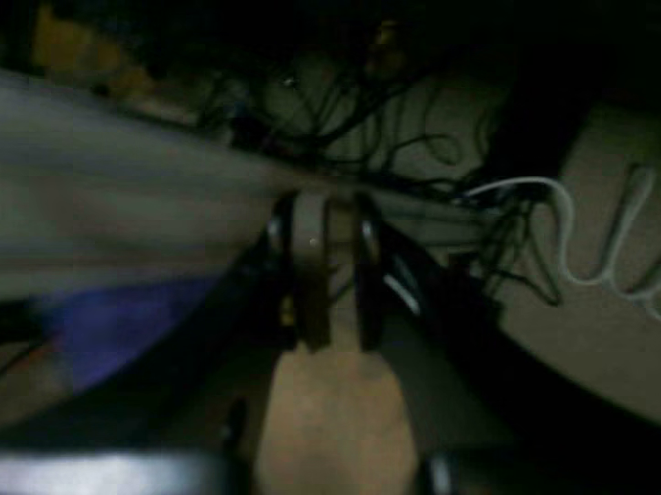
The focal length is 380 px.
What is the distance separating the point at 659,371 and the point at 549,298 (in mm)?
172

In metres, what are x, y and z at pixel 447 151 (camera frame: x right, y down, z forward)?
(0.220, -0.181, 0.708)

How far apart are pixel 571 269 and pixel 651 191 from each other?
15.3 cm

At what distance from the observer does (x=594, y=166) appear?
0.569 m

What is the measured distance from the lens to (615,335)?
0.564 m

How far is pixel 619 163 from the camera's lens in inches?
21.65

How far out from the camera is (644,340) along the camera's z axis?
0.542m

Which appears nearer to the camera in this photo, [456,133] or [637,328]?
[637,328]

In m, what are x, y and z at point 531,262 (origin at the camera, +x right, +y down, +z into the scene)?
(0.338, 0.026, 0.628)

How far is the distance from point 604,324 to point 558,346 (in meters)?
0.076

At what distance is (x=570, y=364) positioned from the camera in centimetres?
60.0

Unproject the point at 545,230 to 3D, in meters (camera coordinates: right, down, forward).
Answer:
(0.354, -0.028, 0.613)

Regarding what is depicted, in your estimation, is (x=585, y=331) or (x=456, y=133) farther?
(x=456, y=133)

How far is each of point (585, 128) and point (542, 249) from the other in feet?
0.645

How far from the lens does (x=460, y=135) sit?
0.692 m

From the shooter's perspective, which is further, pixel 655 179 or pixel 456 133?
pixel 456 133

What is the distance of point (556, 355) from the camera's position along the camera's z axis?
61.2cm

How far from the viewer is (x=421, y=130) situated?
739 mm

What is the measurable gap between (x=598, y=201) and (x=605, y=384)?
0.284 metres

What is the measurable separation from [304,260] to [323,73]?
84.6 centimetres

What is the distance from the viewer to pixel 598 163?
56.5 cm
